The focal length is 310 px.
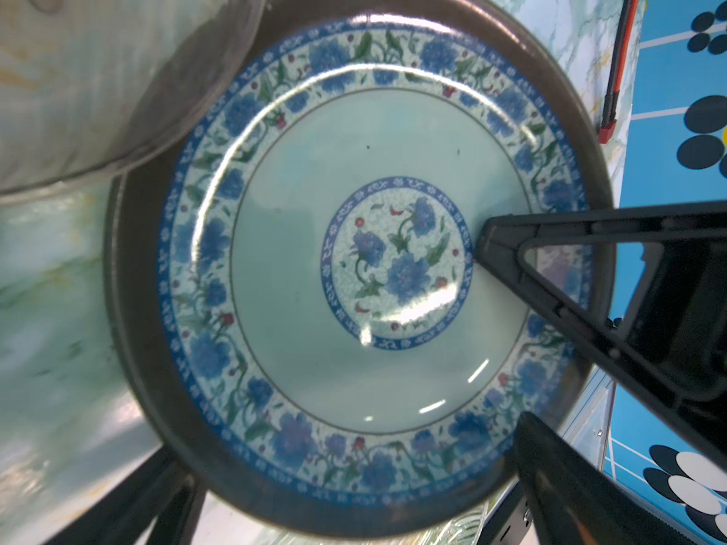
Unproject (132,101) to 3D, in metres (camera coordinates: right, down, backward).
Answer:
(-0.055, -0.038, -0.070)

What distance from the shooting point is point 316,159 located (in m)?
0.09

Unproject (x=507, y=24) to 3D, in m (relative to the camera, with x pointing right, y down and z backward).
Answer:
(0.046, -0.075, -0.093)

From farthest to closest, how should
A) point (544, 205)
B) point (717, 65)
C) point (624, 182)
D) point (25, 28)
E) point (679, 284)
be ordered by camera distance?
1. point (624, 182)
2. point (717, 65)
3. point (544, 205)
4. point (679, 284)
5. point (25, 28)

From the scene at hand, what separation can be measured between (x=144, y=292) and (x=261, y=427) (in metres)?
0.05

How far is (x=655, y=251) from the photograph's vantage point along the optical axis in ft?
0.30

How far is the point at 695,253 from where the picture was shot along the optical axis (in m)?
0.09

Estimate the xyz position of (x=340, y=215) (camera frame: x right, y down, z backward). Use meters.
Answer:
(-0.007, -0.019, -0.102)

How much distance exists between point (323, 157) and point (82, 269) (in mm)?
68

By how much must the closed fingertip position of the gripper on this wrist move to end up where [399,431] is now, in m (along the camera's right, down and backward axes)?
(0.014, 0.008, -0.016)

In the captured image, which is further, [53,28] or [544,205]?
[544,205]

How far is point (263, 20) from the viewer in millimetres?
75

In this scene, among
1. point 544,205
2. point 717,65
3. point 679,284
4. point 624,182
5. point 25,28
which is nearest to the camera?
point 25,28

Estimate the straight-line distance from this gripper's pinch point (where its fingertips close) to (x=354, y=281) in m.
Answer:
0.04

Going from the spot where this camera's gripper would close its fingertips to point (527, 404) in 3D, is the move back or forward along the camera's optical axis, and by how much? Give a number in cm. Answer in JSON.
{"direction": "forward", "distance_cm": 2.3}

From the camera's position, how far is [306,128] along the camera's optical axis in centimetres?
9.0

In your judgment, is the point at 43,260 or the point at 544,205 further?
the point at 544,205

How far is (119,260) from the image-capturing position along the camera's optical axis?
0.237ft

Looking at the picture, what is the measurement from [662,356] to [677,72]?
29.7 centimetres

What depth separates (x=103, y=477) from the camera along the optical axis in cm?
9.1

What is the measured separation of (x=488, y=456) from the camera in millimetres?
111

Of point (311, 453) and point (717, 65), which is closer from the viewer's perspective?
point (311, 453)

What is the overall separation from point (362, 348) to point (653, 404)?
8.6 cm

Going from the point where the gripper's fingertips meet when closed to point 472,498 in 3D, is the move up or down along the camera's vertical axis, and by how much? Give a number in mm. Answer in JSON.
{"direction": "down", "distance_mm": 24}

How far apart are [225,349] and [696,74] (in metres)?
0.39

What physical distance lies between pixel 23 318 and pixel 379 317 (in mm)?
94

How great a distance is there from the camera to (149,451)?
9.6cm
